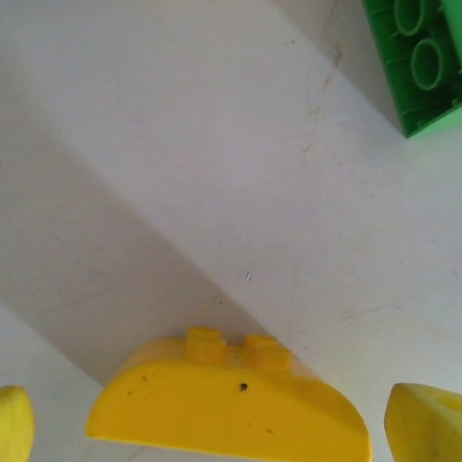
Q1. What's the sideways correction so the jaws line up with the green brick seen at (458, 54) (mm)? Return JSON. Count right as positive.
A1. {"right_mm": 58}

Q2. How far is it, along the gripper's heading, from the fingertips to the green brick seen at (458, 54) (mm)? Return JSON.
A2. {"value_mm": 39}

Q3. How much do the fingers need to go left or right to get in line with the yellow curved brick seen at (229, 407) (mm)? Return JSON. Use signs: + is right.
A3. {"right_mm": 4}

